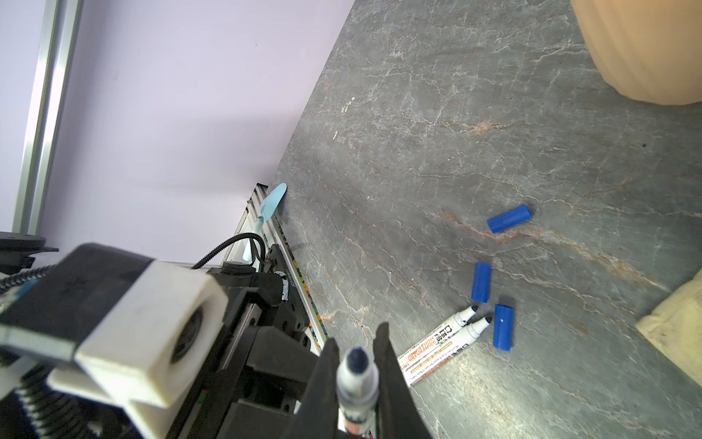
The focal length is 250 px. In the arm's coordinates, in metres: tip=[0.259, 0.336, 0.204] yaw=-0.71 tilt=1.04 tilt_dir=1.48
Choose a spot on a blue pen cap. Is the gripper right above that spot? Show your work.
Blue pen cap: at (517, 215)
Where the gripper would land: (496, 319)
Gap right in the picture ≈ 0.031 m
Gap up in the picture ≈ 0.082 m
Picture right, in the arm's axes = (cos(yaw), sin(yaw)) = (cos(-0.71), sin(-0.71)) = (0.758, -0.652)
Picture up, in the arm's axes = (-sin(yaw), cos(yaw)) = (0.652, 0.758)
Move = gap right × picture right + gap up × picture up = 0.031 × (0.758, -0.652) + 0.082 × (0.652, 0.758) = (0.077, 0.042) m
New position = tip + move = (0.259, 0.336) + (0.077, 0.042) = (0.336, 0.378) m
Distance to move = √(0.077² + 0.042²) = 0.088 m
Lined up (within 0.02 m)? 0.088 ≥ 0.02, so no
